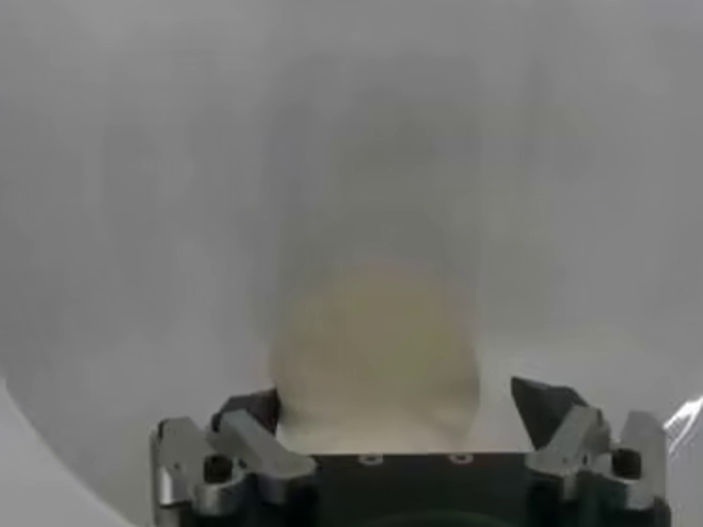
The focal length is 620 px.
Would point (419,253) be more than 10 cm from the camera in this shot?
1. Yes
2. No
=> 1
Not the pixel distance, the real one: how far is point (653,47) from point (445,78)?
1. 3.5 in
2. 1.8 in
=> 1
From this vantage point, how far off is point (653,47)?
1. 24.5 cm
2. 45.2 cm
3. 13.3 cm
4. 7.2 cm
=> 1
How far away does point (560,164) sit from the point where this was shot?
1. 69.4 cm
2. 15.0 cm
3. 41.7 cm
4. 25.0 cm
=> 4
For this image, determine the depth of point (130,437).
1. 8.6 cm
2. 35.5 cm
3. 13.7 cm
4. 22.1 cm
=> 4
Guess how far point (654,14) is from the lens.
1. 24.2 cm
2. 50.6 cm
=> 1
